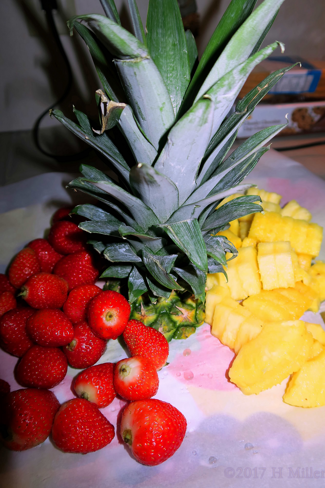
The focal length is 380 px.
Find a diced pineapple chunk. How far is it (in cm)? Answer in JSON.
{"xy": [271, 356], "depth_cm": 21.7}
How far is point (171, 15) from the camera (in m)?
0.179
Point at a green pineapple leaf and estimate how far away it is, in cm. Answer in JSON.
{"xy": [121, 253], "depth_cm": 21.6}
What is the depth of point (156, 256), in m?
0.205
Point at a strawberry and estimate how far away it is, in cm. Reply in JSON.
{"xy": [152, 430], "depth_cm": 19.1}
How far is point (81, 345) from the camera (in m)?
0.231
